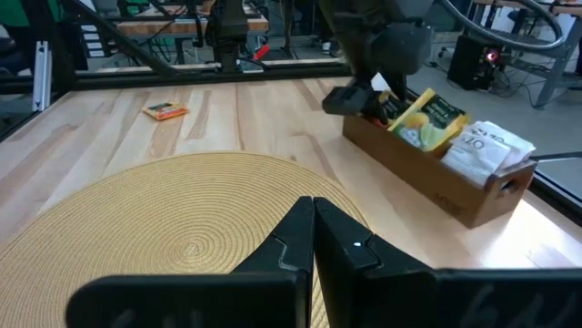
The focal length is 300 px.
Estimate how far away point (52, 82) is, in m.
0.641
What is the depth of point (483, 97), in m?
3.101
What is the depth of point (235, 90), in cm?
67.5
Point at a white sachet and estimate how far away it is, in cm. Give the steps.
Position in the image: (476, 155)
Edge pixels: (463, 174), (487, 136)
Size in the image = sqrt((487 - 463)^2 + (174 - 136)^2) = 45 px
Physical size ≈ 4.3 cm
Distance from the camera = focal length * physical size / size in the image = 300 * 4.3 / 45 = 28.7 cm
